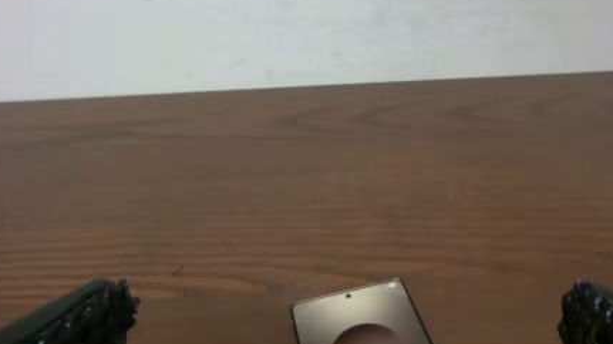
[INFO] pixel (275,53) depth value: 592mm
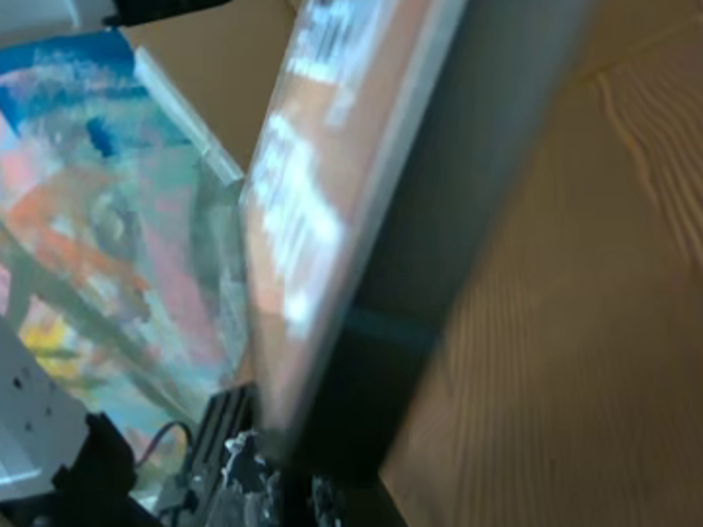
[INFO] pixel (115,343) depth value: 1157mm
